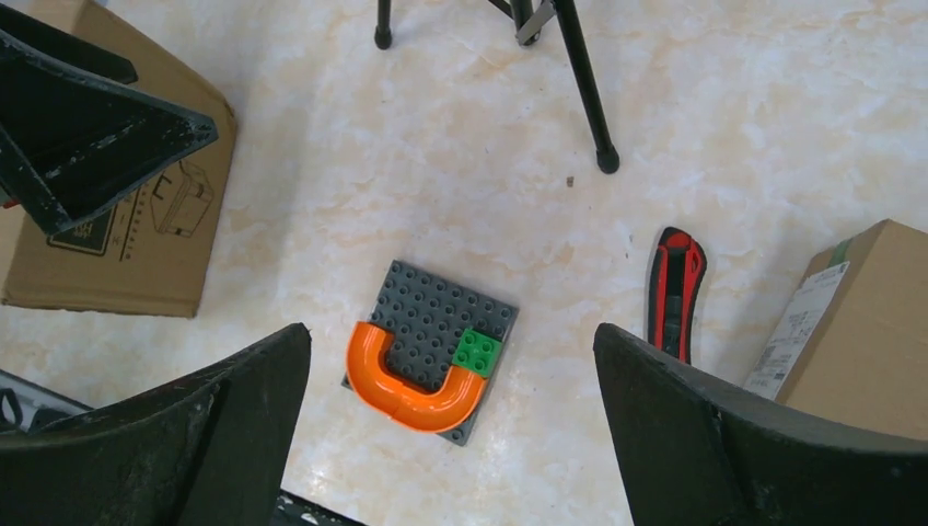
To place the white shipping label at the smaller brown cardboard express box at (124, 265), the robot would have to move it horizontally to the left in the image.
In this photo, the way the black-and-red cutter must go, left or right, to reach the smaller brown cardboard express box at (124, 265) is left.
